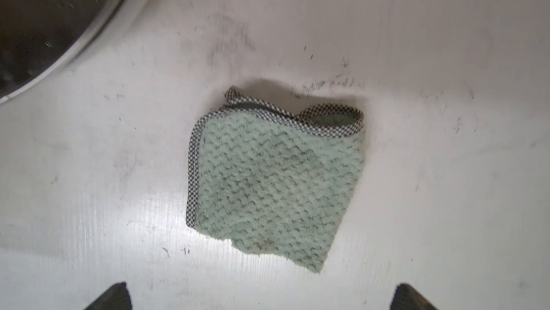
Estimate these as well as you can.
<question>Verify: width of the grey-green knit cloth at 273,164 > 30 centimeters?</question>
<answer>no</answer>
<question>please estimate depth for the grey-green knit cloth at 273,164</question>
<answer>Maybe 8.9 inches.</answer>
